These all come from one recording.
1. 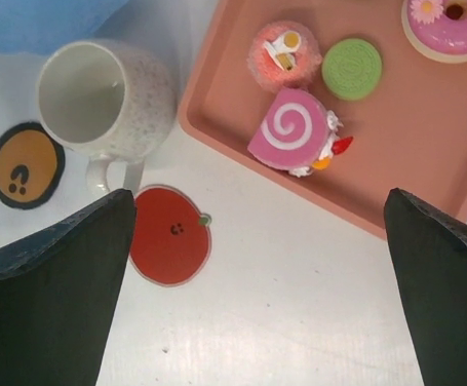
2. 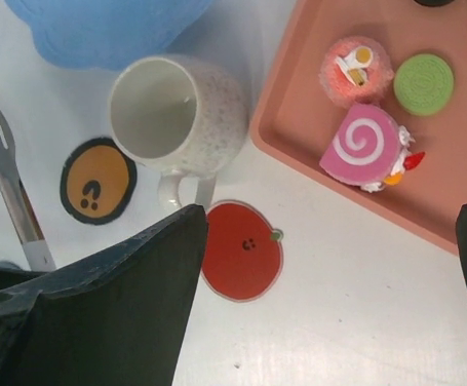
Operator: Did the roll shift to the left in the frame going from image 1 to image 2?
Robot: No
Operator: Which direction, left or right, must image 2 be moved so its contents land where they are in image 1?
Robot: Left
